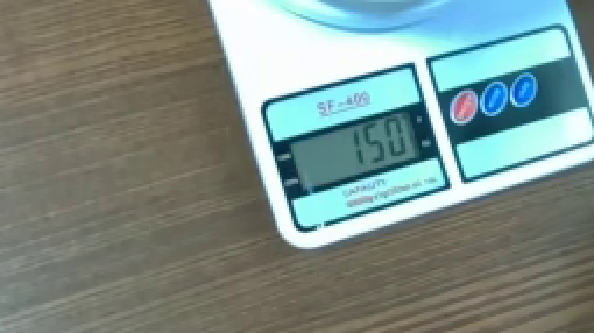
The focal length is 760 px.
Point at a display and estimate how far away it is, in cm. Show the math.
Location: (376, 145)
Edge pixels: (296, 169), (414, 133)
Apparent span = √((414 − 296)² + (169 − 133)²) = 123 px
Real span ≈ 5.2 cm
Distance from the camera = focal length × real span ÷ apparent span = 760 × 5.2 ÷ 123 = 32.1 cm
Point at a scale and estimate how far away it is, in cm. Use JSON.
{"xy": [422, 105], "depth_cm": 31.9}
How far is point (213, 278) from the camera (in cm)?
30.9
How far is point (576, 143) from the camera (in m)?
0.33
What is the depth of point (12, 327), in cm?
29.2
